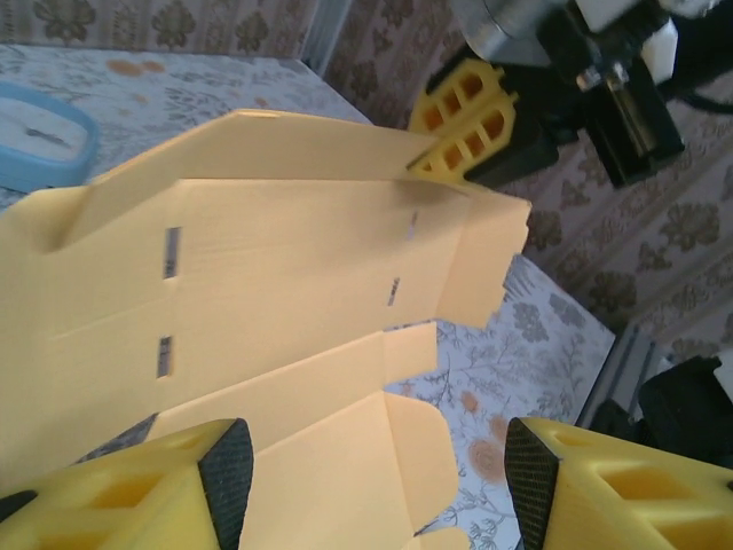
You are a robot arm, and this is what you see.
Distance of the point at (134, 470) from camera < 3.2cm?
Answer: nope
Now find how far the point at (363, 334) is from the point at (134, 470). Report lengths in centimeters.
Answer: 20.6cm
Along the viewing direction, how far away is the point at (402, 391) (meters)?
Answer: 0.397m
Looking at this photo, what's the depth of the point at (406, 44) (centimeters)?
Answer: 74.9cm
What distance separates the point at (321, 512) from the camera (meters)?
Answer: 0.250m
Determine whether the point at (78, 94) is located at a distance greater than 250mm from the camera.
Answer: yep
